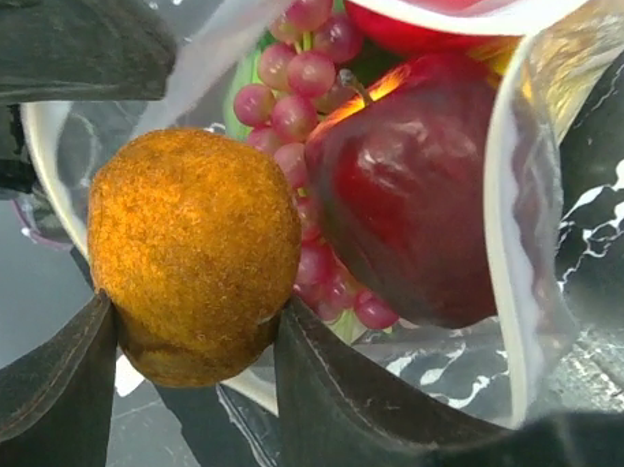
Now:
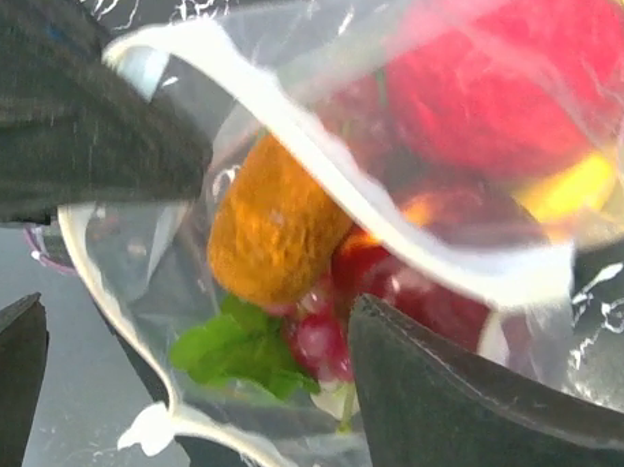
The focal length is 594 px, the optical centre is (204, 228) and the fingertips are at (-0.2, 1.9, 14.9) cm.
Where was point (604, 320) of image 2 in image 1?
[586, 246]
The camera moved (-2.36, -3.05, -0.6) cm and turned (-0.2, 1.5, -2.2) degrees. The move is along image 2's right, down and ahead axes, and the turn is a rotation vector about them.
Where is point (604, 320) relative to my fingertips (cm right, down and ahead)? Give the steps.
Same point in image 1: (586, 246)
Lens distortion: small
With the camera's turn undone = (586, 246) rotated by (0.2, -1.5, 2.2) degrees = (563, 258)
Disparity in y = 258 - 320 = -62 px
Pixels from centre = 258 - 228 = 30 px
Depth = (focal length · move down - pixels from centre · move ahead) / disparity = (594 · (-3.05) - 30 · (-0.6)) / (-62) = (-1811.7 - (-18)) / (-62) = -1793.7 / (-62) = 28.9 cm
Right of the camera ≈ 19.7 cm
Down from the camera ≈ 4.5 cm
Offset = (right, down, depth) - fingertips = (19.7, 4.5, 28.9) - (-0.2, 1.9, 14.9) = (19.9, 2.6, 14.0) cm
If I closed now, would that point be between the fingertips? no
